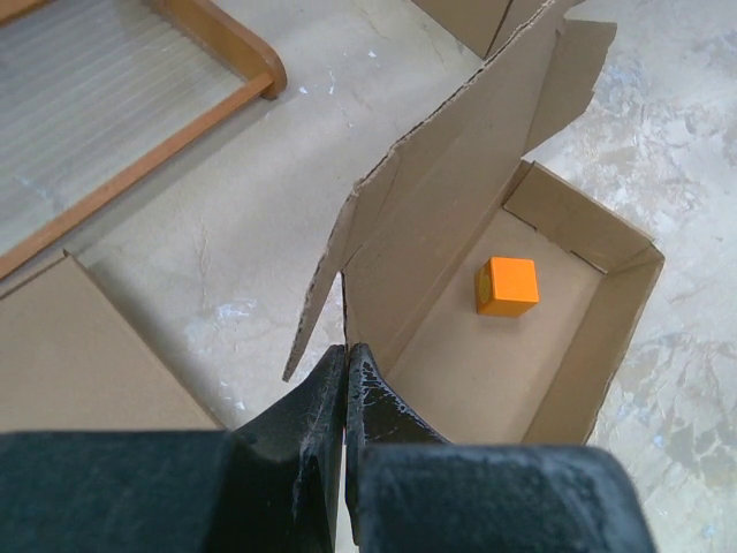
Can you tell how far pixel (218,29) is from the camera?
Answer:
316 mm
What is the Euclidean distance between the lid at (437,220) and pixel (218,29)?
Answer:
240 mm
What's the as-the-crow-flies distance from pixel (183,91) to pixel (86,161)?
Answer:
85 mm
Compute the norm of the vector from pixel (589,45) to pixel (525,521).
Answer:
262 mm
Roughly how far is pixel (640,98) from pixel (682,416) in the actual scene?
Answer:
277 mm
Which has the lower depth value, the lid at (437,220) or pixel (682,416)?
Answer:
the lid at (437,220)
